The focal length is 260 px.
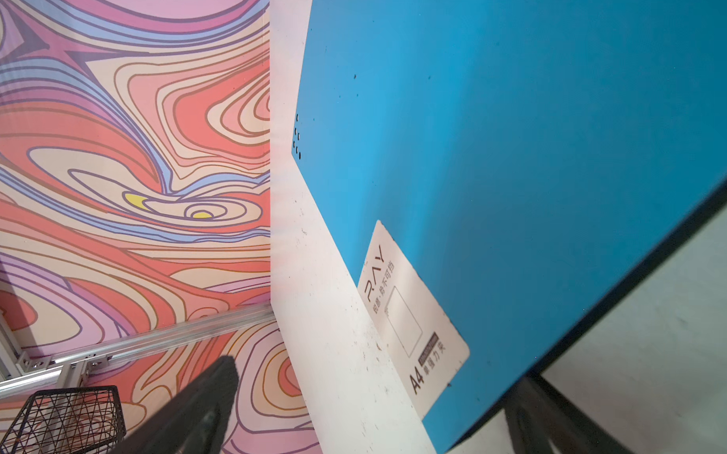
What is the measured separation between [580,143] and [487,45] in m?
0.044

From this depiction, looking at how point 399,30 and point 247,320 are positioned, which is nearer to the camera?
point 399,30

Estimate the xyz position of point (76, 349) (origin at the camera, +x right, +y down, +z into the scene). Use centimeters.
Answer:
(-58.9, 23.6, 54.3)

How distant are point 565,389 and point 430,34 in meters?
0.151

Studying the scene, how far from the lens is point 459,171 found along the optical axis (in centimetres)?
10.1

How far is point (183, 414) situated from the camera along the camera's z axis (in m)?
0.069

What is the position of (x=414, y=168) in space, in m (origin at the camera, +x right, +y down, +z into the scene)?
(0.024, -0.026, 0.126)

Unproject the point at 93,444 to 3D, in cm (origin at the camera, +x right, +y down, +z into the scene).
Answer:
(-40.9, 30.8, 40.4)

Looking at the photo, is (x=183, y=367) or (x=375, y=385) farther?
(x=183, y=367)

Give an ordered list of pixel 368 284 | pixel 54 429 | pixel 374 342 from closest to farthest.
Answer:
pixel 368 284
pixel 374 342
pixel 54 429

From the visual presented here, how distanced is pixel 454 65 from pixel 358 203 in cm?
10.4

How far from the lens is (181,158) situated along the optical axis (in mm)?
481

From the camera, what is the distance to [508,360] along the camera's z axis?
0.311 ft

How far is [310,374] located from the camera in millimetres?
439

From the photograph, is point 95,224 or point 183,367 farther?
point 183,367

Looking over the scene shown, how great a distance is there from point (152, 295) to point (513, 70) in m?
0.720

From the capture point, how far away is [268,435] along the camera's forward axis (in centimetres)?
48.9

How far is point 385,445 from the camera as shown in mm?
249

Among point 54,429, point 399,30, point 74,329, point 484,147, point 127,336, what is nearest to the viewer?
point 484,147

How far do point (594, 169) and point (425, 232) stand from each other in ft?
0.215

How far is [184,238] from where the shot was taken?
1.786ft

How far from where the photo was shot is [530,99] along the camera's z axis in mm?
77

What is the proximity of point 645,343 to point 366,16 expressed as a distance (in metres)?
0.199
